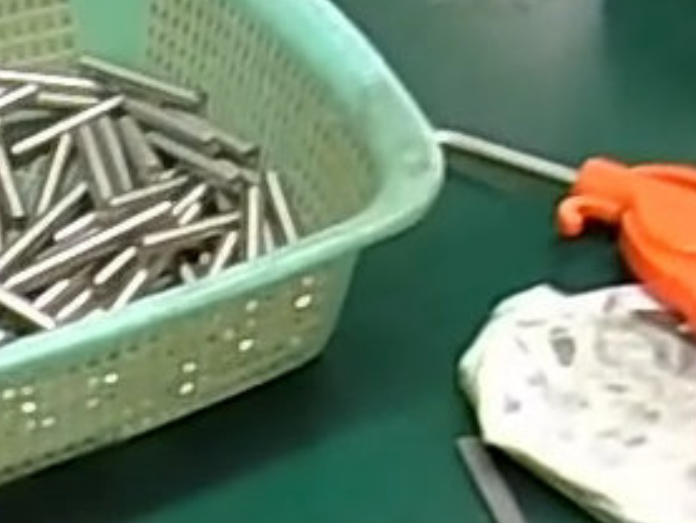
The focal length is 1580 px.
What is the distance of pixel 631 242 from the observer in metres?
0.521

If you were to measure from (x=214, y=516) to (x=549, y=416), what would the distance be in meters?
0.099

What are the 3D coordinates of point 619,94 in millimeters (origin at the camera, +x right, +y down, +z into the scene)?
(115, -72, 710)

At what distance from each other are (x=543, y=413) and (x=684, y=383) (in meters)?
0.046

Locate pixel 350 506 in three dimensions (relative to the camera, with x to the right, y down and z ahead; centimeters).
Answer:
(0.0, 6.9, 45.1)

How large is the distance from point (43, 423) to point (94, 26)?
0.209 m

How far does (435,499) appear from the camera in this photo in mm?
457

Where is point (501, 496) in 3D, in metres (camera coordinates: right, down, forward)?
(0.042, 0.066, 0.457)

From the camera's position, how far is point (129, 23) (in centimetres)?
58.0

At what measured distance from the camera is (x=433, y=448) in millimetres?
473

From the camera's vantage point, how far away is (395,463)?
469mm

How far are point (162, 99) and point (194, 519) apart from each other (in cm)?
18.4

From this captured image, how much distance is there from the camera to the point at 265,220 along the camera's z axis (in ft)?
1.680

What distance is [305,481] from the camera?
0.463m

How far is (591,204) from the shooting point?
0.539 meters

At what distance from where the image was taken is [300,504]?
0.450 metres
